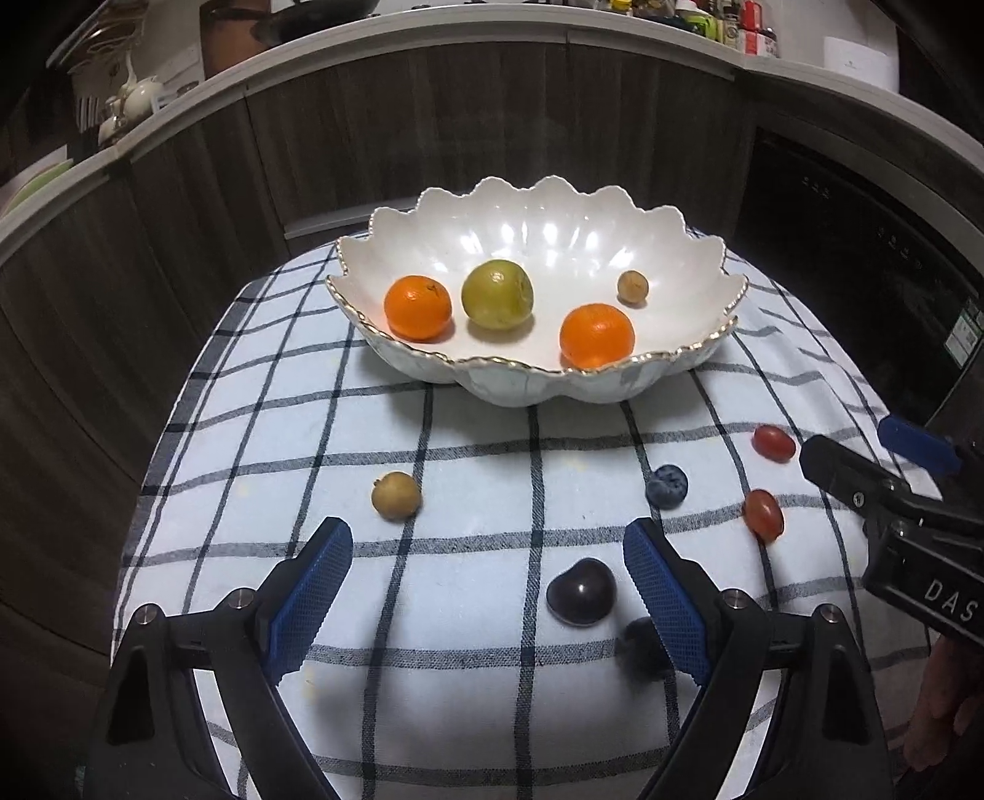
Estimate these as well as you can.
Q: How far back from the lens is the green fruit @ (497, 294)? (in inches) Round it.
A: 9 inches or so.
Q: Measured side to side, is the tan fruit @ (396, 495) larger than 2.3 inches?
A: No
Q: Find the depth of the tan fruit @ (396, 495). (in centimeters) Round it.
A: 17 centimeters from the camera.
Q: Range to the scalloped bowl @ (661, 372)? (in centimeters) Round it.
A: Estimated at 16 centimeters.
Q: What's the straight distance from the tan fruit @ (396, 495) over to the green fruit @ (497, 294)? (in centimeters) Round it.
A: Around 13 centimeters.
